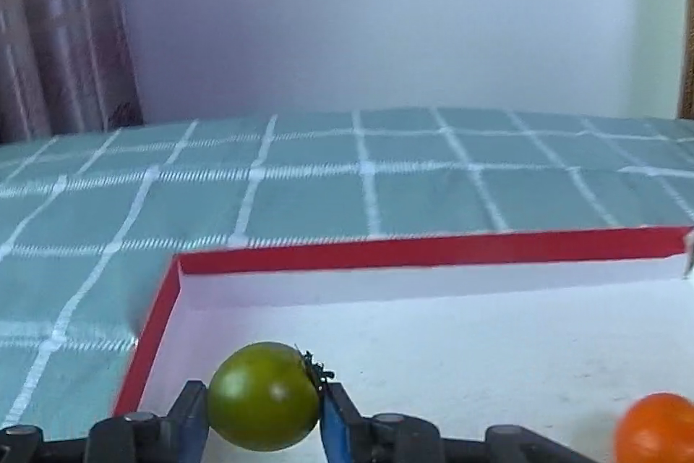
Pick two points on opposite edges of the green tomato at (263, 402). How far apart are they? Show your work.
Real size ~ 2.9 cm
Edge pixels: (263, 342), (263, 451)
Size in the image = 451 - 342 = 109 px
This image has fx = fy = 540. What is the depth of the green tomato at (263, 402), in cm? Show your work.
Distance = focal length * real size / size in the image = 540 * 2.9 / 109 = 14.4 cm
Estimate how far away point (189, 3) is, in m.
1.104
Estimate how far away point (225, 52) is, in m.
1.142
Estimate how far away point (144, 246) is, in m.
0.359
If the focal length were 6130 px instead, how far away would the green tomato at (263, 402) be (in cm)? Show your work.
Distance = focal length * real size / size in the image = 6130 * 2.9 / 109 = 163.1 cm
